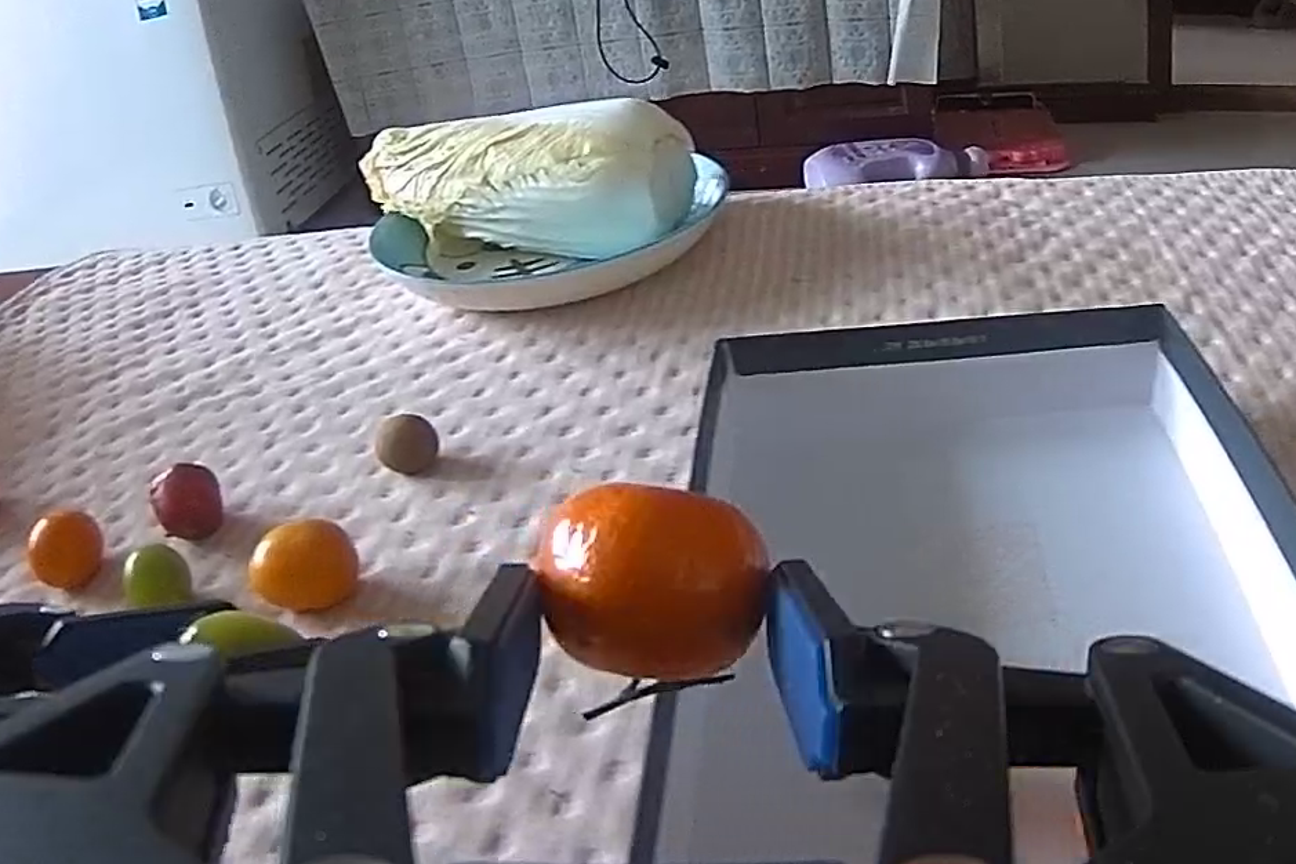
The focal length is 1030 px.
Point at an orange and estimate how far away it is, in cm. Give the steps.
Location: (649, 576)
Opposite edges: (627, 678), (665, 486)
Span in the image = √((665 − 627)² + (678 − 486)²) = 196 px
Actual span ≈ 2.7 cm
Distance = focal length × actual span / span in the image = 1030 × 2.7 / 196 = 14.2 cm
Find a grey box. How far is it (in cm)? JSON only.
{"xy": [1023, 501], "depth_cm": 32.4}
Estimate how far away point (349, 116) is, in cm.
200.5
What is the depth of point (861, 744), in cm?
9.5
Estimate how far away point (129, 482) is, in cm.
42.5
